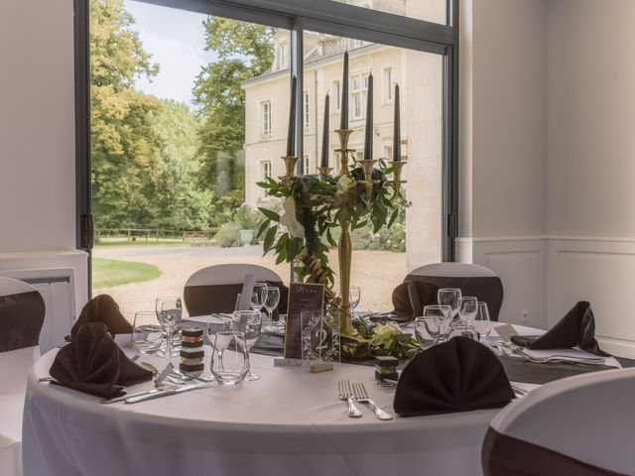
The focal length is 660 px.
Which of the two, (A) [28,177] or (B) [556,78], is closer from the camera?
(A) [28,177]

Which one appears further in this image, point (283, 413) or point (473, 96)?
point (473, 96)

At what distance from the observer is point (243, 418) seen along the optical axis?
124cm

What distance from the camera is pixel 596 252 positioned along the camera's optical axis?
4977 millimetres

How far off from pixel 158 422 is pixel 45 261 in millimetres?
2143

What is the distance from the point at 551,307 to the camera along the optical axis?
5.29 meters

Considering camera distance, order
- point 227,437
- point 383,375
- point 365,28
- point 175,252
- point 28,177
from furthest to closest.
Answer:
point 365,28, point 175,252, point 28,177, point 383,375, point 227,437

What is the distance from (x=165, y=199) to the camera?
3785mm

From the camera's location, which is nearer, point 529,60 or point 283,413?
point 283,413

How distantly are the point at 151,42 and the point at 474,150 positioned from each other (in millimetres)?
2470

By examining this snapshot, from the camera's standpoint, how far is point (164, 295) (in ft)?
12.4

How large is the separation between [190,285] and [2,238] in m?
0.98

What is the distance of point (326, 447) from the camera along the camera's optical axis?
1.19 meters

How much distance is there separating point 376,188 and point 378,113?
290cm

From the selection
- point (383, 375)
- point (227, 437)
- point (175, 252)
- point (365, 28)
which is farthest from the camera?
point (365, 28)

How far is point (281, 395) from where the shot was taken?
56.4 inches

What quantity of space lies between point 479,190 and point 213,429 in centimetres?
408

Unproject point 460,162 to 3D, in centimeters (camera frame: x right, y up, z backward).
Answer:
(109, 57, -501)

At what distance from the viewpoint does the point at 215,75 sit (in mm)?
3986

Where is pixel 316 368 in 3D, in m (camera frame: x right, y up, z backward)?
(0.00, -0.32, -1.63)

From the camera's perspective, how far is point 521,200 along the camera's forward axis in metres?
5.21

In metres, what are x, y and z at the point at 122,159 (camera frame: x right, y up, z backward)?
(-1.06, 0.43, -3.61)

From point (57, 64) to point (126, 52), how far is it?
0.50 metres
